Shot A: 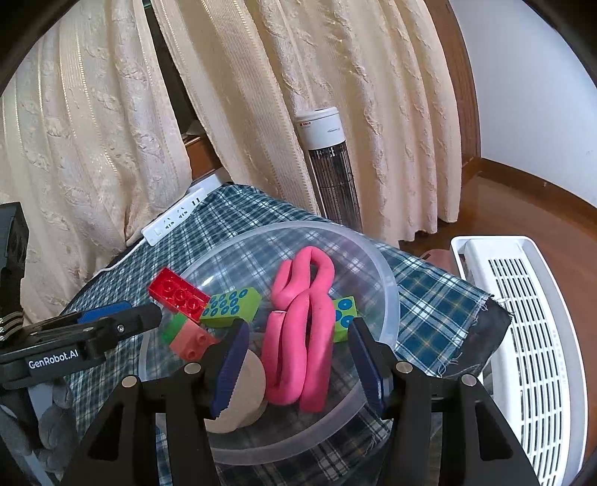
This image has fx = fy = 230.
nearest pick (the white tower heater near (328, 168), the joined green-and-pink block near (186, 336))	The joined green-and-pink block.
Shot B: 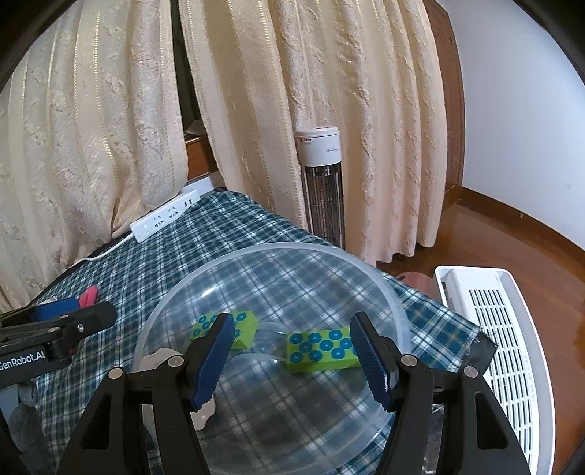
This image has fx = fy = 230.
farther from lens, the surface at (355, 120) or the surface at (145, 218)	The surface at (355, 120).
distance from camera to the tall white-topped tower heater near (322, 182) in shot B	61.3 cm.
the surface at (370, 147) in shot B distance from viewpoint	70.4 cm.
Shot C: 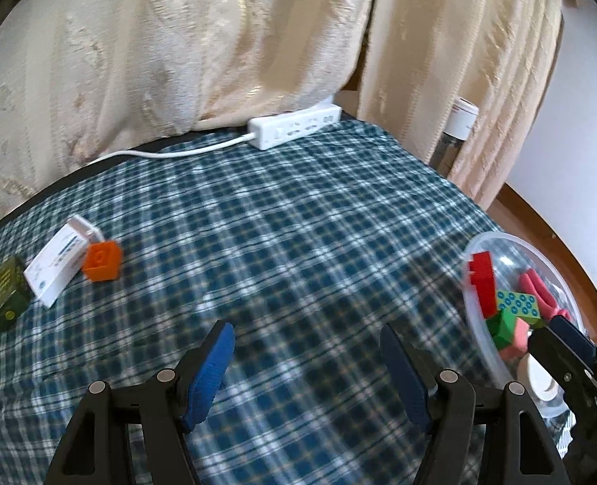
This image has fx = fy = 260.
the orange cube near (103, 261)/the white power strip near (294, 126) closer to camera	The orange cube.
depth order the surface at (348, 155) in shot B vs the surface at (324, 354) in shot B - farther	The surface at (348, 155) in shot B.
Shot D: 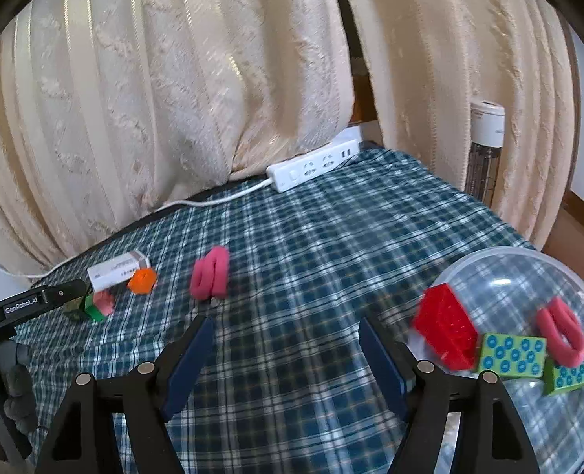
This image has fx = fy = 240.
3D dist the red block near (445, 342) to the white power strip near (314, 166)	35.9 cm.
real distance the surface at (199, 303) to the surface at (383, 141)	48.3 cm.
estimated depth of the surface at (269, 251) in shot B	25.3 cm.
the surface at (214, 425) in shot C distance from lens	12.9 cm.
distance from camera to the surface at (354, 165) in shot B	77.0 cm.
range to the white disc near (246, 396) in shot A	12.3 cm.
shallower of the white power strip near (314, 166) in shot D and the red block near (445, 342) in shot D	The red block.
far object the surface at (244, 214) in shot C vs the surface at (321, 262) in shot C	The surface at (244, 214) in shot C.
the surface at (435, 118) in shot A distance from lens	80.9 cm.
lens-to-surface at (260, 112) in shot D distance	43.7 cm.
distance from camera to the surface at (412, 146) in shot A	84.9 cm.
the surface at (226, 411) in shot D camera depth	14.9 cm.
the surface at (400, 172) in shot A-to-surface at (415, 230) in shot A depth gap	26.3 cm.
